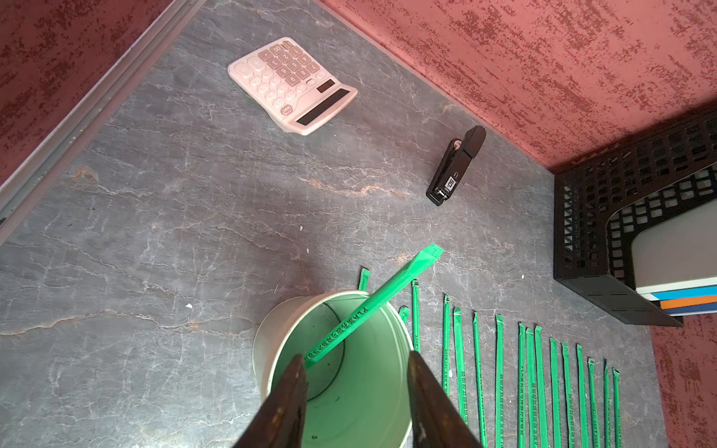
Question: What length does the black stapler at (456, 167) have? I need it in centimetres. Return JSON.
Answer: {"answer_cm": 15.1}

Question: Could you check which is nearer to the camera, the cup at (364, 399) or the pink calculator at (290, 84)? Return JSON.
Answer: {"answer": "cup"}

